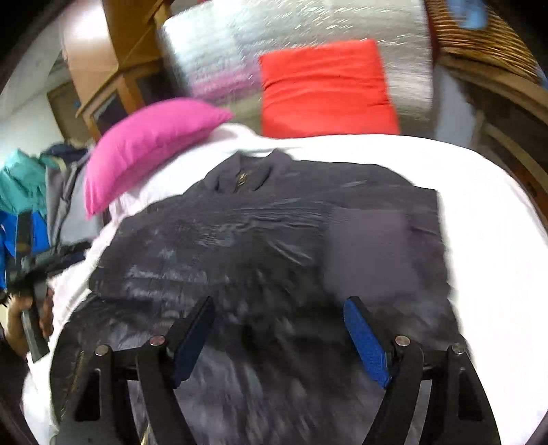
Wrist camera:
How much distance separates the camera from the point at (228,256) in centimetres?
22.4
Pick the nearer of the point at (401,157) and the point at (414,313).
point at (414,313)
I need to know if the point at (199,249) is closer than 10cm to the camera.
no
